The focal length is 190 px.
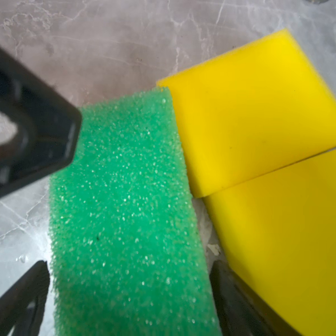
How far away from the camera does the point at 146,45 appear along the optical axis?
15.0cm

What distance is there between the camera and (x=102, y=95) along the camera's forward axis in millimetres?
140

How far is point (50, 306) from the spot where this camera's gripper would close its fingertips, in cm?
6.8

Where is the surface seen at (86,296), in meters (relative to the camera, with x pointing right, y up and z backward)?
(-0.035, -0.051, -0.076)

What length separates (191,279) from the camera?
0.081m

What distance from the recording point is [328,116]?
11.7 cm

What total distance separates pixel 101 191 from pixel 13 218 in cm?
8.9

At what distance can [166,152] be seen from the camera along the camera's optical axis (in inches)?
3.52

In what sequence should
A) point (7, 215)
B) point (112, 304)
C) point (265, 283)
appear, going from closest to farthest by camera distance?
point (112, 304), point (265, 283), point (7, 215)

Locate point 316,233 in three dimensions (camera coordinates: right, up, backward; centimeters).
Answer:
(6.6, -2.8, -10.2)

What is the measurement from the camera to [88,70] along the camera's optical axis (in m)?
0.143

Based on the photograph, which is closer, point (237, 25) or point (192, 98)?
point (192, 98)

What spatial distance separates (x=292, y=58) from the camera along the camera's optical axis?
124 mm

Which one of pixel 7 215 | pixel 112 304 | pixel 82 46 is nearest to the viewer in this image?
pixel 112 304

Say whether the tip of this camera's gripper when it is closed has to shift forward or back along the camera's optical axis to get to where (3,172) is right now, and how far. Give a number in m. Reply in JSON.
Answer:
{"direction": "back", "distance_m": 0.059}

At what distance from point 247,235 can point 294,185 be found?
1.32 inches

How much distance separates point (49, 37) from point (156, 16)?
9.4cm

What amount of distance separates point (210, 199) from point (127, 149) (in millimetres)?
52

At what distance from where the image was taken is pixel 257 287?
0.097 metres

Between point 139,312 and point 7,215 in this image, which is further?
point 7,215

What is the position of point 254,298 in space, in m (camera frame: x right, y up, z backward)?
(0.030, -0.044, -0.077)

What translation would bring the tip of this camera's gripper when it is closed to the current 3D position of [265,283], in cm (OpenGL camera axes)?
(6.2, -0.1, -0.3)

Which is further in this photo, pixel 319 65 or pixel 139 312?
pixel 319 65

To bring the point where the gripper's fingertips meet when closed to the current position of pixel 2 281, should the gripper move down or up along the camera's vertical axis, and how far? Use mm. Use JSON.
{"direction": "down", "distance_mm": 24}

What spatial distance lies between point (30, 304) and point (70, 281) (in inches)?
0.70

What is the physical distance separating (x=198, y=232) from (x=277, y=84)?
3.64 inches

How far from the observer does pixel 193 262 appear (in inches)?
3.24
